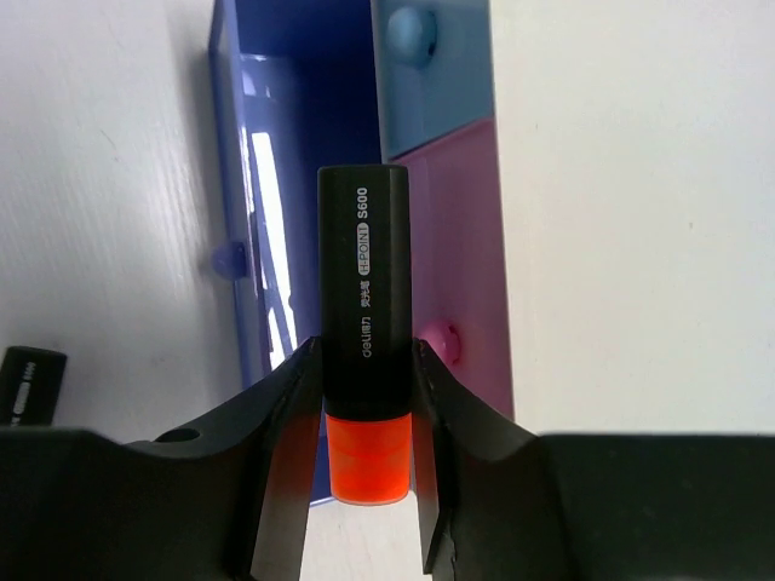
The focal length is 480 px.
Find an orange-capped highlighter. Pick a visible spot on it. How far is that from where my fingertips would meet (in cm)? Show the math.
Where the fingertips would meet: at (367, 350), depth: about 14.9 cm
Orange-capped highlighter: at (361, 199), depth: about 12.9 cm
Forward = object depth - fingertip depth = 12.9 - 14.9 = -2.0 cm
Right of the fingertips: about -0.1 cm
Down from the fingertips: about -4.3 cm
Distance = sqrt(forward^2 + right^2 + down^2) = sqrt((-2.0)^2 + (-0.1)^2 + (-4.3)^2) = 4.7 cm
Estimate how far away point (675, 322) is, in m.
0.174
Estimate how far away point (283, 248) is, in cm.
27.0
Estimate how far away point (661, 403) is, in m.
0.174
